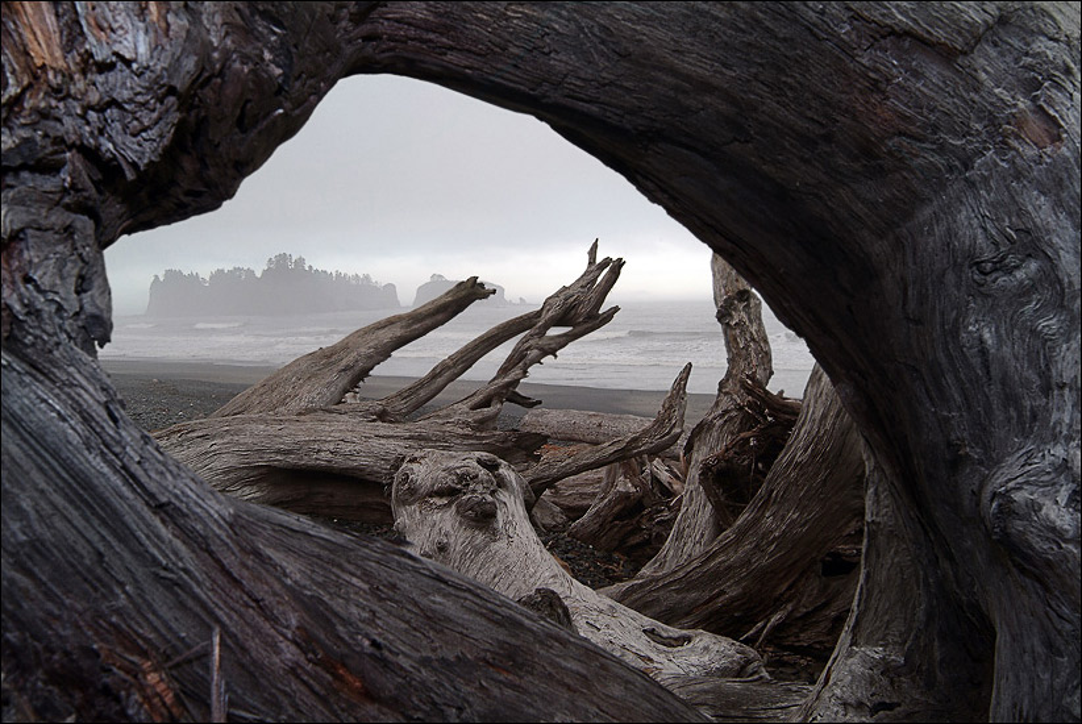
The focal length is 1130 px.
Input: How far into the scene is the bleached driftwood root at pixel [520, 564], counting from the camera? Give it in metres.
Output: 3.16 m.
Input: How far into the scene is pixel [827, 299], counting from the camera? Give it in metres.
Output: 2.25 m.
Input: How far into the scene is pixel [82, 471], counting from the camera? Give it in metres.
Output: 1.96 m.
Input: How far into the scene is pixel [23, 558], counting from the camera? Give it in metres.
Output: 1.94 m.
